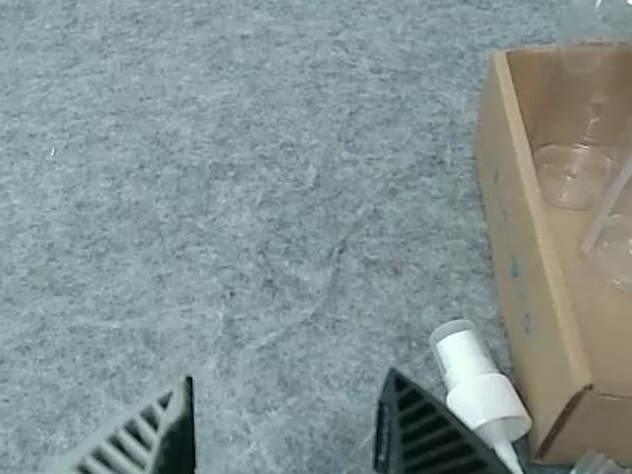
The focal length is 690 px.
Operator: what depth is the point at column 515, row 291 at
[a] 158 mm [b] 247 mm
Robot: b
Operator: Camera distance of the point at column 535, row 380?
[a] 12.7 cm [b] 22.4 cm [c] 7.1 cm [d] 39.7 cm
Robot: b
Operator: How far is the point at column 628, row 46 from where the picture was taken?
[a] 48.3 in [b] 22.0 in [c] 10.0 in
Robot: c
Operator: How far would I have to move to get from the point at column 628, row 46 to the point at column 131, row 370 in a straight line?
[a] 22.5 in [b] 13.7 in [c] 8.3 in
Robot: c
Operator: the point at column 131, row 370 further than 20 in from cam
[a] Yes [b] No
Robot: b
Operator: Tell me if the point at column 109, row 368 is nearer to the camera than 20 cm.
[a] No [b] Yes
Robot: a
